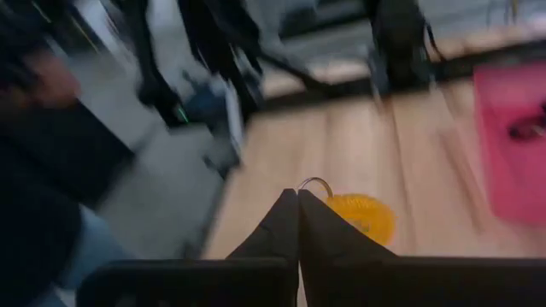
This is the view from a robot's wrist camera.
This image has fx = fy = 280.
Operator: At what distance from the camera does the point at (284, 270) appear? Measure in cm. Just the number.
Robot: 3.5
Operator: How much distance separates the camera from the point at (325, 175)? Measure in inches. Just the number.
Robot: 19.9
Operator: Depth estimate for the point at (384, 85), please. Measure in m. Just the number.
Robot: 0.588
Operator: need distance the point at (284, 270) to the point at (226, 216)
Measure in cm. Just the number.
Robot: 50.6
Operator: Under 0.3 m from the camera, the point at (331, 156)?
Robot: No.
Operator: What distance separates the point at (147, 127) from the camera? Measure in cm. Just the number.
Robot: 284.8
